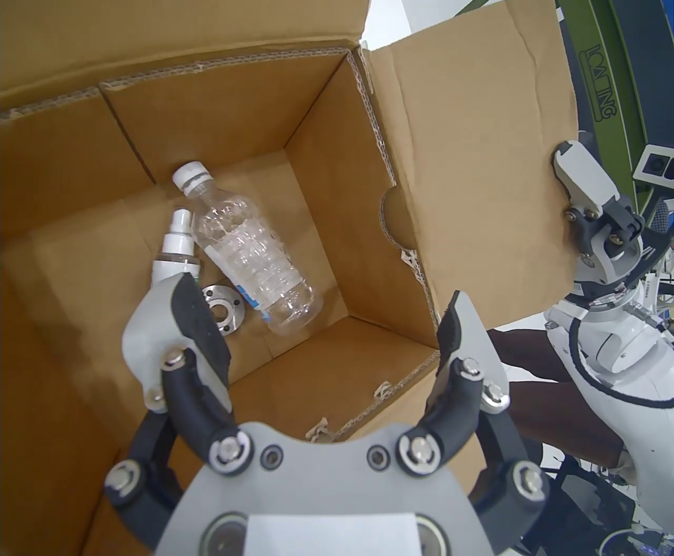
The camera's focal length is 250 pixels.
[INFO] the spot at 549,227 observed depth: 17.3 cm.
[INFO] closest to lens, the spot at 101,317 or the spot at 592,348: The spot at 101,317.
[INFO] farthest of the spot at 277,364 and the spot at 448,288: The spot at 277,364.
